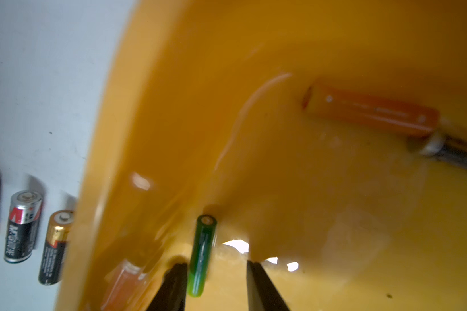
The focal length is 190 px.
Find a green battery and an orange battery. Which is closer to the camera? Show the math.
Green battery: at (202, 254), depth ≈ 10.0 cm
Orange battery: at (369, 113), depth ≈ 7.2 cm
Comparison: 7.2 < 10.0
Answer: orange battery
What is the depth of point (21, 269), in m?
0.14
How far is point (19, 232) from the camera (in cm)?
12.0
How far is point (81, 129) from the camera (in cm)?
9.9
